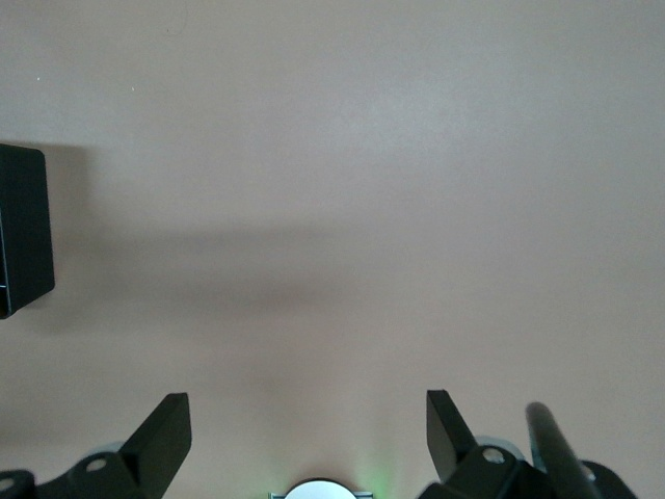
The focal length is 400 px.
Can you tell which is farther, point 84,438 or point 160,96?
point 84,438

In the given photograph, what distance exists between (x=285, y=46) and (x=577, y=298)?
589mm

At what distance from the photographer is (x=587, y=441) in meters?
0.687

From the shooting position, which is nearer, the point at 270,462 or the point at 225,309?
the point at 225,309

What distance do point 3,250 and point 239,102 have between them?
1.204ft

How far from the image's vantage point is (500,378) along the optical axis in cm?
66.7

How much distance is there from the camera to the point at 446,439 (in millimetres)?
120

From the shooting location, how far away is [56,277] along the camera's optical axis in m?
0.648

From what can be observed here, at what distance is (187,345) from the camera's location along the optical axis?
2.198 ft

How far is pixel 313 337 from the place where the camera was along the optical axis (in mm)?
660

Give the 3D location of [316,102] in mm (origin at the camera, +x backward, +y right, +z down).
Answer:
(-583, -27, -216)

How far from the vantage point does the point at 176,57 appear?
0.574 metres

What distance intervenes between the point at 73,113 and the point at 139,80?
11.5 cm

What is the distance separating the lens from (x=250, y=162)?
0.603m

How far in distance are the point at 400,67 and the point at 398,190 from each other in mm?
175

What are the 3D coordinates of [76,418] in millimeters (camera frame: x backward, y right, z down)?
(-705, -458, 296)
